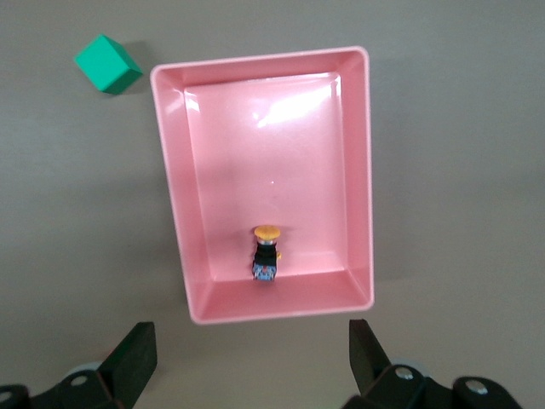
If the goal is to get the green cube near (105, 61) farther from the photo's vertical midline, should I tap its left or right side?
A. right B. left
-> A.
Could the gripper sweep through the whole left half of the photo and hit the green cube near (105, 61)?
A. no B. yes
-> B.
